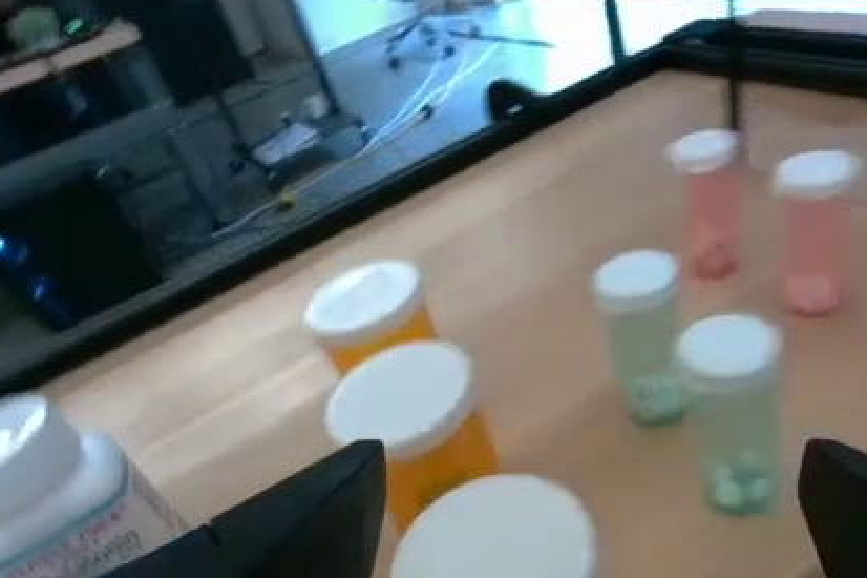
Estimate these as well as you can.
Query: In the image, does the white cap located at (498, 549) appear up or down from the small teal bottle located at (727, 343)?
Result: Down.
Query: Spatially speaking, is the gripper on the right-hand side of the white cap located at (498, 549)?
Result: Yep.
Query: To get to the small teal bottle in this view, which way must the white cap located at (498, 549) slide, left or right?
Result: Right.
